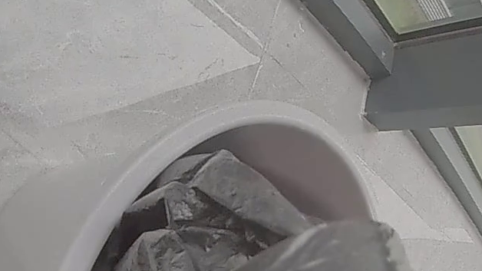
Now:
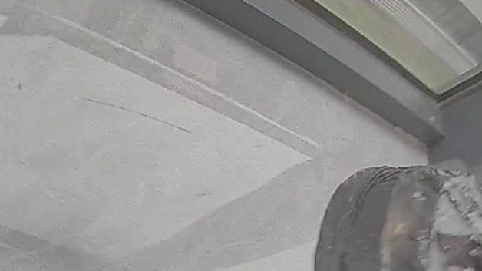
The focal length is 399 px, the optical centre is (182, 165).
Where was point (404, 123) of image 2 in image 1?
[354, 51]
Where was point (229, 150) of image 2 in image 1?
[167, 22]
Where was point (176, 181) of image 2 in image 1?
[104, 39]
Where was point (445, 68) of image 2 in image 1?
[416, 10]
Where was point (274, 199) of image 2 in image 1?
[200, 82]
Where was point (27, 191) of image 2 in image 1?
out of view
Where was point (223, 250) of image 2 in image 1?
[136, 116]
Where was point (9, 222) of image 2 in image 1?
out of view
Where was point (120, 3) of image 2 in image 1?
out of view
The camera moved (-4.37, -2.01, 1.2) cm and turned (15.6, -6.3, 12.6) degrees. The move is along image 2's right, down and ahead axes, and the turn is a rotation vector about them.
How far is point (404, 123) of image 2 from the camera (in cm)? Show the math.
Same point in image 1: (354, 51)
Lens distortion: too large to triangulate
Estimated depth ≈ 61.1 cm
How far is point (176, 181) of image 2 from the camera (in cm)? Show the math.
Same point in image 1: (104, 39)
Lens distortion: too large to triangulate
Estimated depth ≈ 41.1 cm
